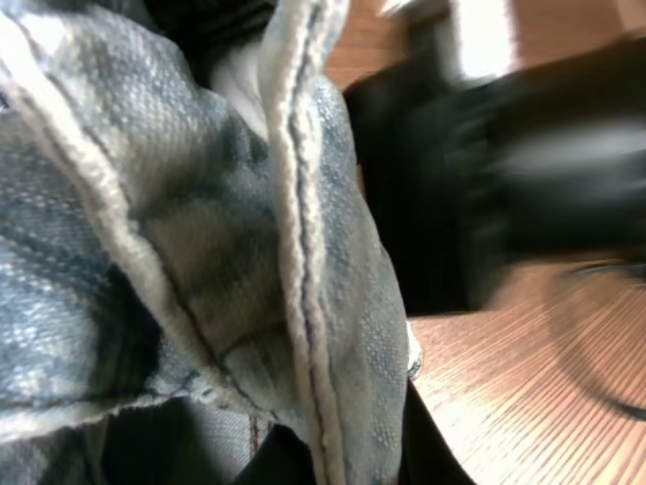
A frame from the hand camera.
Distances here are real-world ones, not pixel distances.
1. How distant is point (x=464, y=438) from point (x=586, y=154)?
approx. 0.233 m
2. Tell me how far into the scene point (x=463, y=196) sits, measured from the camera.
approx. 0.097 m
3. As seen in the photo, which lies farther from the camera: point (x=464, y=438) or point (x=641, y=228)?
point (x=464, y=438)
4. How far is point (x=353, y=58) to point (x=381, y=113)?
approx. 0.194 m
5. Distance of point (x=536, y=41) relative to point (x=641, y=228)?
approx. 0.399 m
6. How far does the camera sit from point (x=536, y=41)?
approx. 0.415 m
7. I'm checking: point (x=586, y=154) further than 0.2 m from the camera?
no
